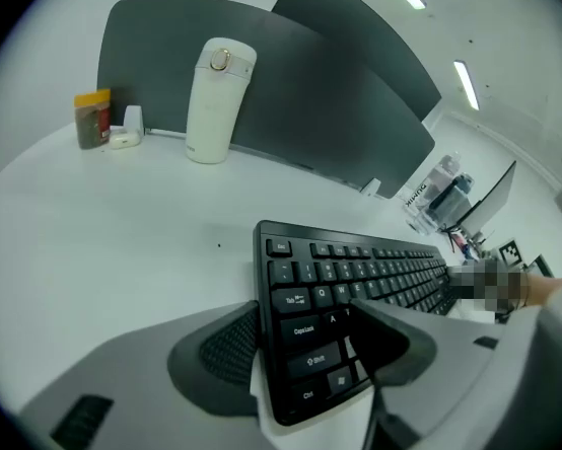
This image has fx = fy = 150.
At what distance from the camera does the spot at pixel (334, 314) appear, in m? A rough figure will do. The depth is 0.10m.
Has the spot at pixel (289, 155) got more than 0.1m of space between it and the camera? Yes.
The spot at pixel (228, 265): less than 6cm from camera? No.
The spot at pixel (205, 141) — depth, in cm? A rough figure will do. 19cm or so.
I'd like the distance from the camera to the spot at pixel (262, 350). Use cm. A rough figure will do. Maybe 9cm.
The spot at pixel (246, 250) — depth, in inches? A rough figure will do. Close to 6in.
